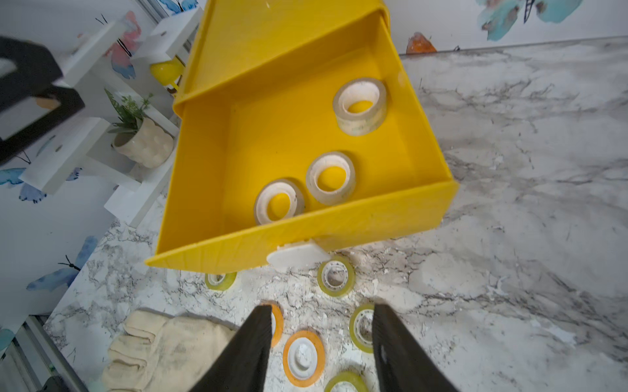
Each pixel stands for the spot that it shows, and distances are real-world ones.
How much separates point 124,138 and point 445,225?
66.2cm

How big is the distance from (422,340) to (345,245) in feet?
0.581

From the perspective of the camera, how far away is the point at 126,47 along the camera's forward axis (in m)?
0.561

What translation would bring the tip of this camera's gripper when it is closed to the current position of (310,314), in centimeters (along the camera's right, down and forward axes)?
(-0.8, 9.9, 19.8)

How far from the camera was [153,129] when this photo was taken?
1.677ft

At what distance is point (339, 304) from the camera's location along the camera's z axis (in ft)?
0.939

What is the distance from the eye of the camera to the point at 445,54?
411 mm

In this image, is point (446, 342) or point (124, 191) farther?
point (124, 191)

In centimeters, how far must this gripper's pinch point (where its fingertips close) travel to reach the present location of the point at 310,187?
9.7

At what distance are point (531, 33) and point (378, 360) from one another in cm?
53.7

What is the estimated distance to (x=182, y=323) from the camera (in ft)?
1.110

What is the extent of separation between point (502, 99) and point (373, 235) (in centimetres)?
34.8

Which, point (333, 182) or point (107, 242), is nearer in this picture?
point (333, 182)

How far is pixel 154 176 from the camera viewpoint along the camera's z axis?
53.3 centimetres

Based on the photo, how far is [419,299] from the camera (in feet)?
0.852

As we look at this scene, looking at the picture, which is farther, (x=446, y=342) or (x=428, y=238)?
(x=428, y=238)

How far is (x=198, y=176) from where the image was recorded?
0.628 ft

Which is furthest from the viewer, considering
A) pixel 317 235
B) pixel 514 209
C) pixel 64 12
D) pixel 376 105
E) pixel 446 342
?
pixel 64 12

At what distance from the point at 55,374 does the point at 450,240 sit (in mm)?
681

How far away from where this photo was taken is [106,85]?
46.2cm

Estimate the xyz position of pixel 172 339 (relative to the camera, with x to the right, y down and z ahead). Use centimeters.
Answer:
(-21.7, 20.6, 33.4)

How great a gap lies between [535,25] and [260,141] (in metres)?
0.481

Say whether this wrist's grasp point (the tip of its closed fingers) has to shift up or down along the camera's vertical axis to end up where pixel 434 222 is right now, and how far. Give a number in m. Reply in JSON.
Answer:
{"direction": "up", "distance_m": 0.034}

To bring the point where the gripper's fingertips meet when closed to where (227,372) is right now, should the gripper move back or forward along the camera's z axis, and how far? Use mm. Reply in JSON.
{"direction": "back", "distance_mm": 35}

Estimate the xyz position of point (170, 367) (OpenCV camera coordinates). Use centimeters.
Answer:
(-21.2, 23.4, 31.9)

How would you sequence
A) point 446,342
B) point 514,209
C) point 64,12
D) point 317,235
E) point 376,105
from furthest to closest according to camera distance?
point 64,12 > point 514,209 > point 446,342 > point 376,105 > point 317,235

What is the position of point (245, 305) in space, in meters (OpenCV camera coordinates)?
(-0.106, 0.155, 0.330)
